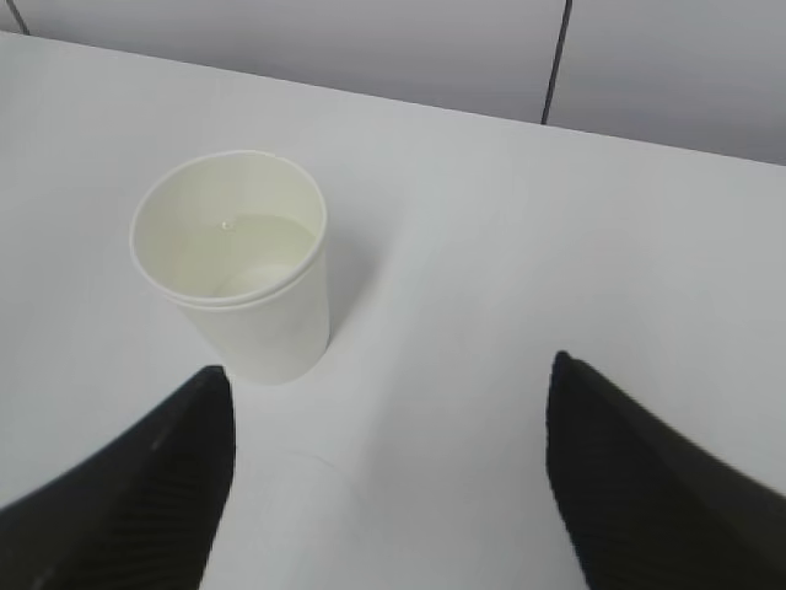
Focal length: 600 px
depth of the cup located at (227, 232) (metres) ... 0.282
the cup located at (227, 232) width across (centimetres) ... 6.8
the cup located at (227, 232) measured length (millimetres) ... 99
